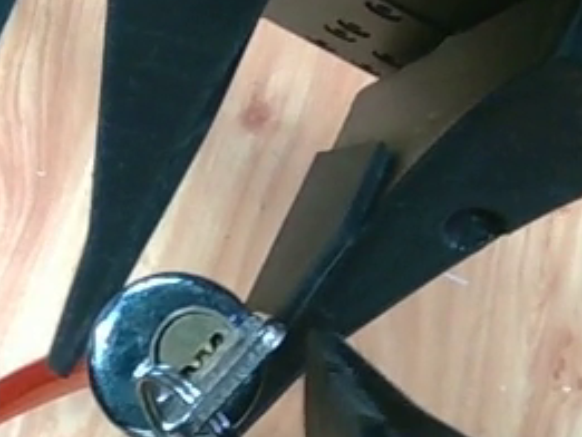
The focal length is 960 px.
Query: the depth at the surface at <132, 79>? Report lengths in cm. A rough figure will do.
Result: 13 cm
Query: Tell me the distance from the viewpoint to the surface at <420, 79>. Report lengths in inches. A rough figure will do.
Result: 6 in
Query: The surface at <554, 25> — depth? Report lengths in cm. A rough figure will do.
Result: 11 cm
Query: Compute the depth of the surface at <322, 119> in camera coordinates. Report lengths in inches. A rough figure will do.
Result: 17 in
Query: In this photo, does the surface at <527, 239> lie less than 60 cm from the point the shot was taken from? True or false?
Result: True
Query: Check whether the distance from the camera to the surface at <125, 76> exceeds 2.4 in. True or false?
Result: True
